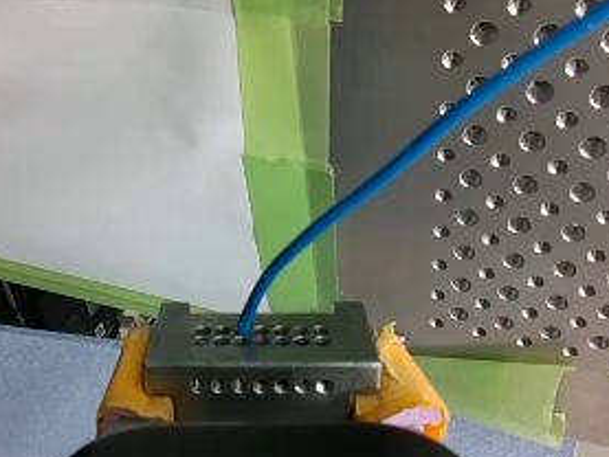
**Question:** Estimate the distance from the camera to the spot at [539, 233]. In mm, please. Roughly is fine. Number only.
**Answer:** 281

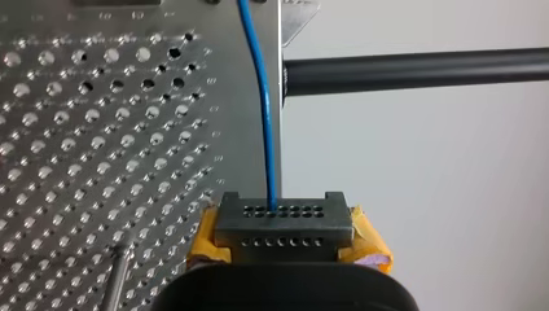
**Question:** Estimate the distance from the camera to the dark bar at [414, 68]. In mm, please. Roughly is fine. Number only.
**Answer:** 328

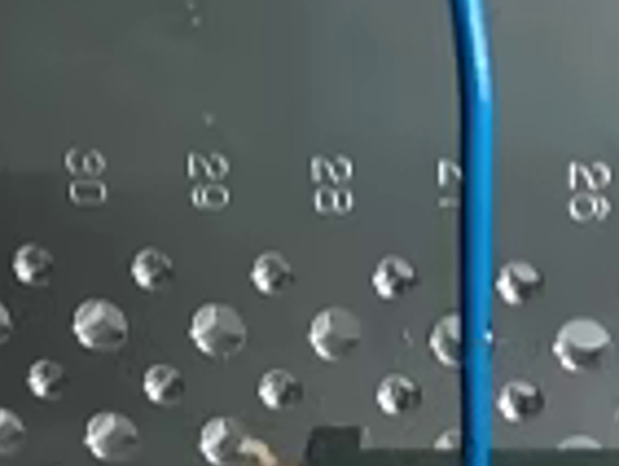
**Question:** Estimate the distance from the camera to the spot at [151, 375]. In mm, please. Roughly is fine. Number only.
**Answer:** 227

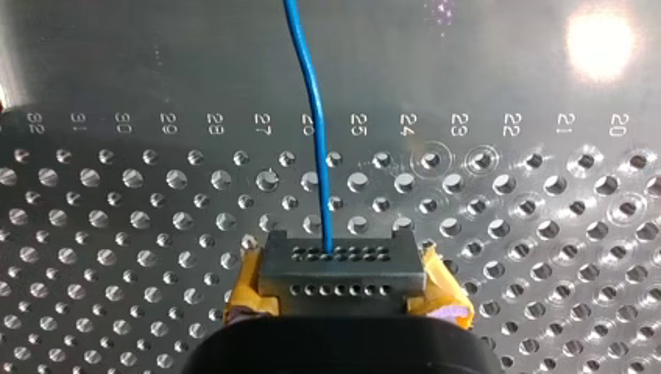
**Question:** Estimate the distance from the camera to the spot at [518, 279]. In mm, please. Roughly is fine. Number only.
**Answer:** 210

